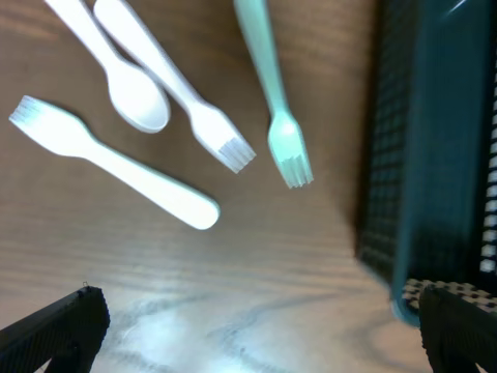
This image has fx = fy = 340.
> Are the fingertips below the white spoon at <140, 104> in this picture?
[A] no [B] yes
[B]
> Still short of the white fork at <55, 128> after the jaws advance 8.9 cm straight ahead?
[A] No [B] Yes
[B]
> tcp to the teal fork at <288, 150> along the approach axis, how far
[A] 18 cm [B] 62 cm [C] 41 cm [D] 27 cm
[A]
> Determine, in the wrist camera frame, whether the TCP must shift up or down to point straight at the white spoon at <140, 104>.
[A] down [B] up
[B]
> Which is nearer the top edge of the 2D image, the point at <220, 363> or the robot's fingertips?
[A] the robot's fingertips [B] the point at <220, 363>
[A]
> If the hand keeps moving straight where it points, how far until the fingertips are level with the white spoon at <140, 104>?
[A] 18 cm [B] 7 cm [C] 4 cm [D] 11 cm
[A]
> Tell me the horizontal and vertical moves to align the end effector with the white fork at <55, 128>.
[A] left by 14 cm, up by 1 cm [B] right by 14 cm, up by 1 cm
[A]
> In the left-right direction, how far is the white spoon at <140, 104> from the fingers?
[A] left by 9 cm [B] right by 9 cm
[A]
